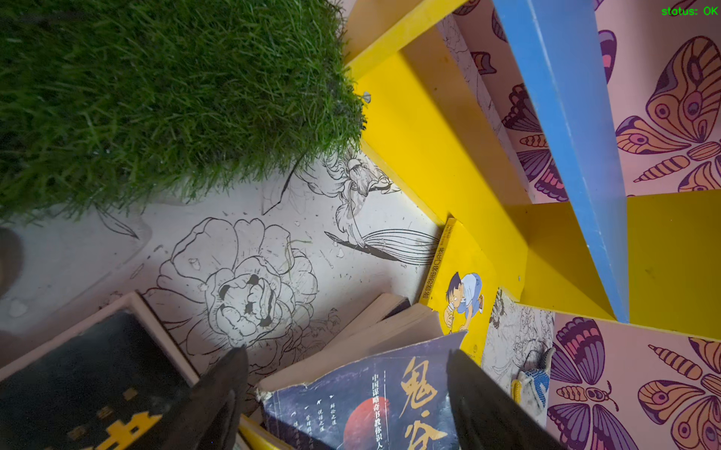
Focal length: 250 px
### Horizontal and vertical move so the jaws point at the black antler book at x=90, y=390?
3.5 inches left, 0.1 inches down

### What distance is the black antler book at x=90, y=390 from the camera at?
3.5 inches

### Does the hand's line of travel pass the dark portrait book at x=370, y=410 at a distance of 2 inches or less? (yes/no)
no

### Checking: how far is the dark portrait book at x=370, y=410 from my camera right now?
6.9 inches

